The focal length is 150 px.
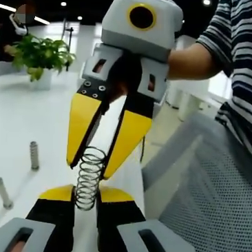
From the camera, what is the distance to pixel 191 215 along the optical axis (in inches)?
7.19

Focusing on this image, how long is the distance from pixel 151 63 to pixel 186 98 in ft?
12.56

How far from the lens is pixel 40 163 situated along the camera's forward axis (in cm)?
23.6

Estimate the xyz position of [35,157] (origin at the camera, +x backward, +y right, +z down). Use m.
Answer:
(-0.210, -0.151, 0.058)

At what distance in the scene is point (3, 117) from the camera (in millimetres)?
336

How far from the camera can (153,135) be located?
2467mm

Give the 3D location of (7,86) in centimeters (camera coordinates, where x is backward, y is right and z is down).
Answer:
(-65.4, -71.9, -24.5)

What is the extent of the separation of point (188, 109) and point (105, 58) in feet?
12.26

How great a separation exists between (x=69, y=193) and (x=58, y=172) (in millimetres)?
173

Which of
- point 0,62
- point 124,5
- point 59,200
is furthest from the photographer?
point 0,62

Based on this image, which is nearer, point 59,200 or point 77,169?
point 59,200

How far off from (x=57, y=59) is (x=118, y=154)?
78.6cm

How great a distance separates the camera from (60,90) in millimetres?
766

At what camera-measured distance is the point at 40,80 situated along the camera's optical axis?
0.67 m

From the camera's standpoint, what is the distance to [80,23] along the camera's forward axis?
3.79 m

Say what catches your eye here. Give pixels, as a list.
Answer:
- spring (89, 177)

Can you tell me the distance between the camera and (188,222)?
0.18 meters

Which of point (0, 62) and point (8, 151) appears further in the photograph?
point (0, 62)
